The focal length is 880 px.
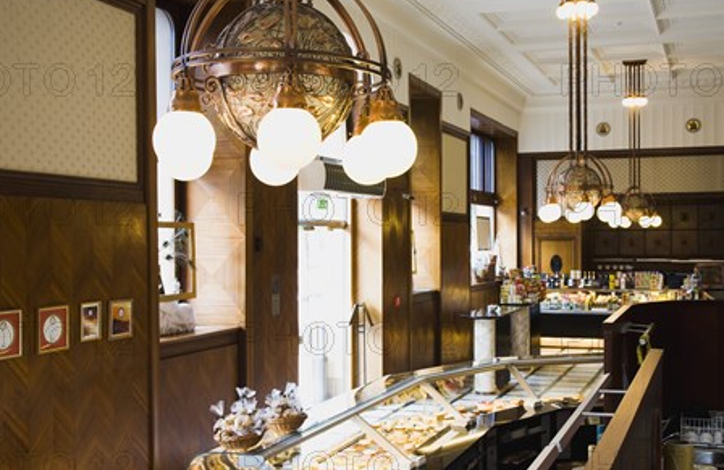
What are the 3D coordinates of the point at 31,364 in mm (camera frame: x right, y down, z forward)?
(-1733, 679, 4695)

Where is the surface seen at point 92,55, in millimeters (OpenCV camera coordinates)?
(-1592, -1063, 5309)

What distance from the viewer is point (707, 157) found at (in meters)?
15.9

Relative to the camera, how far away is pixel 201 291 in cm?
692

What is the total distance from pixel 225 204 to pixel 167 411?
1677 millimetres

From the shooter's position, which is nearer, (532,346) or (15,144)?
(15,144)

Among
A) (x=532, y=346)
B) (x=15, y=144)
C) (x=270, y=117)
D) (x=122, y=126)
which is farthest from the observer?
(x=532, y=346)

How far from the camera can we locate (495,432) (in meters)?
4.49

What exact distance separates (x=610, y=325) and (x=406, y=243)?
245 inches

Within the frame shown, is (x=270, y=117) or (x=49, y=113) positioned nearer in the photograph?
(x=270, y=117)

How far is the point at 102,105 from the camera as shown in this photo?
5.39 meters

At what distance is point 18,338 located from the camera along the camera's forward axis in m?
4.60

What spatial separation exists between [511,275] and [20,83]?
33.7ft

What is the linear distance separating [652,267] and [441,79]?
290 inches

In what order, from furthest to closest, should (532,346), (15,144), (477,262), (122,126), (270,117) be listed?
(477,262) → (532,346) → (122,126) → (15,144) → (270,117)

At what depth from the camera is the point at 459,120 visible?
41.9 ft

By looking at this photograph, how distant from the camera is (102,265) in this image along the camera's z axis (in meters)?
5.28

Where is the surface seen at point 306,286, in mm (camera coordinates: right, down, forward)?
(-562, 524, 8952)

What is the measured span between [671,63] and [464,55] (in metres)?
3.66

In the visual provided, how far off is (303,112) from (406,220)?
28.2 feet

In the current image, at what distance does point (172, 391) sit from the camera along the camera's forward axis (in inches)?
239

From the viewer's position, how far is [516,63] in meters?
13.5

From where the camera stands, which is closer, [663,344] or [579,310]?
[663,344]
